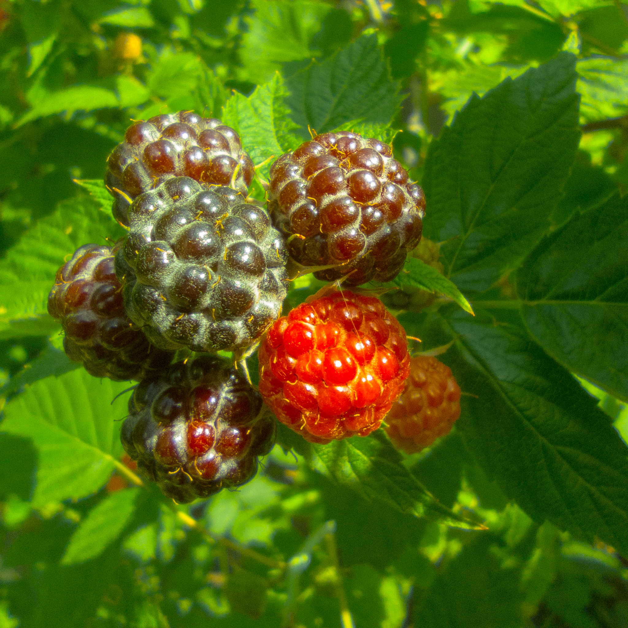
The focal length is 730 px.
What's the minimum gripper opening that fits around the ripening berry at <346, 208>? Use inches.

0.5 inches.

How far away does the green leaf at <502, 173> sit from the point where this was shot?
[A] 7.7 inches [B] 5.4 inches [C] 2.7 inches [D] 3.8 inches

[C]

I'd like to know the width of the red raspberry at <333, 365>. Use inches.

0.4 inches.

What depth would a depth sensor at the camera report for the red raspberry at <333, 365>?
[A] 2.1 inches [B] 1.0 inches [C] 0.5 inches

[A]

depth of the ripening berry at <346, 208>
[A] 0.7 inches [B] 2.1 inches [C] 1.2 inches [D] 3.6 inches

[B]

